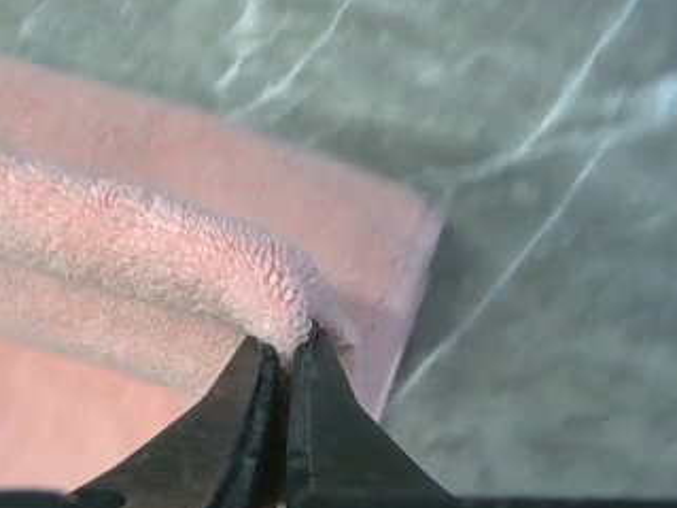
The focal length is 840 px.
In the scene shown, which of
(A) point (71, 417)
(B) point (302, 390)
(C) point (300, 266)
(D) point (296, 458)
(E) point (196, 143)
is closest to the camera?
(D) point (296, 458)

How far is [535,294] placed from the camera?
270 mm

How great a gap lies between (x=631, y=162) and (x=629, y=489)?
0.340 feet

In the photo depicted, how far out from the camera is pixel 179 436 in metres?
0.094

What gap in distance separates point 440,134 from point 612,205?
0.196 ft

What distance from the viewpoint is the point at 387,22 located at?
28.1cm

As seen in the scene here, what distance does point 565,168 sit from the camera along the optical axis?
0.272m

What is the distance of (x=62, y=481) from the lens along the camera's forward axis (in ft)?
0.860

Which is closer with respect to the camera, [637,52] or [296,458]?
[296,458]

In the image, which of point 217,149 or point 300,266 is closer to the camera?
point 300,266

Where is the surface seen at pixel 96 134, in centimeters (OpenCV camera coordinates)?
(-8.3, -4.1, 28.2)

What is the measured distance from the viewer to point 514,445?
0.875ft

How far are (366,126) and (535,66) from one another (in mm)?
59

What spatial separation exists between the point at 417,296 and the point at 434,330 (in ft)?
0.041

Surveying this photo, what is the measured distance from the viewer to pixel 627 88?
0.272 metres

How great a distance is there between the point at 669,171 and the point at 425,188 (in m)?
0.078

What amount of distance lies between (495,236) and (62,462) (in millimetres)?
155

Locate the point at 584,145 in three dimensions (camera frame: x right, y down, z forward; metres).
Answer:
(0.080, -0.035, 0.272)

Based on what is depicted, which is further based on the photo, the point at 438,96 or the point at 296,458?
the point at 438,96

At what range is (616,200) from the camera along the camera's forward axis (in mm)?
270

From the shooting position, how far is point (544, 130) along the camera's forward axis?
0.897 feet

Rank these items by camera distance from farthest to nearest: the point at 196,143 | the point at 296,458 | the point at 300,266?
1. the point at 196,143
2. the point at 300,266
3. the point at 296,458

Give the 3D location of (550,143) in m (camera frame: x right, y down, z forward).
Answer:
(0.069, -0.036, 0.273)
